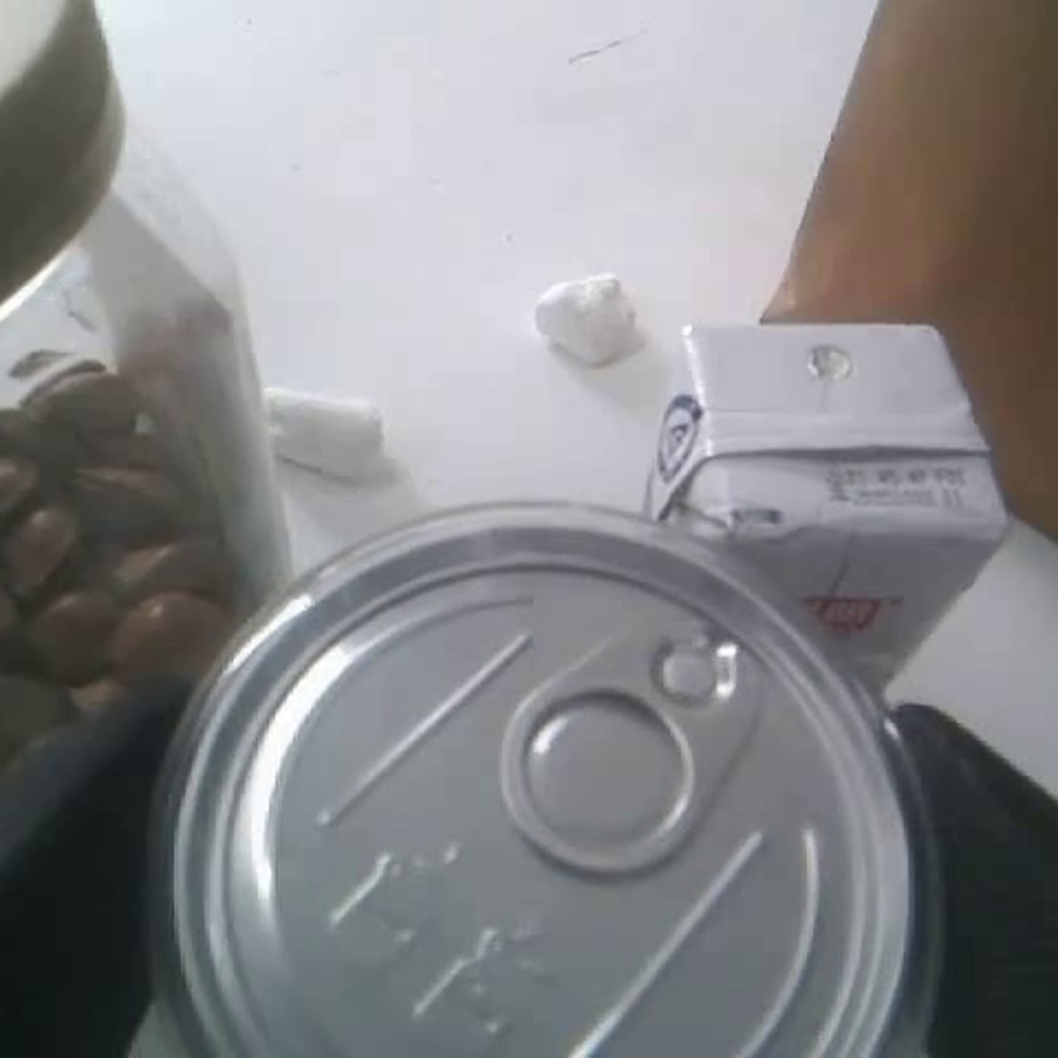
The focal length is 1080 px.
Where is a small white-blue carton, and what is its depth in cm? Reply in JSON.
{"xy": [827, 472], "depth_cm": 15.8}
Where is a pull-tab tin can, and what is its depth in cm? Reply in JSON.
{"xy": [541, 796], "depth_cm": 9.1}
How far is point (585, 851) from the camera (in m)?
0.085
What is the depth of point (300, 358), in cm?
30.2
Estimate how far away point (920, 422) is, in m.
0.164
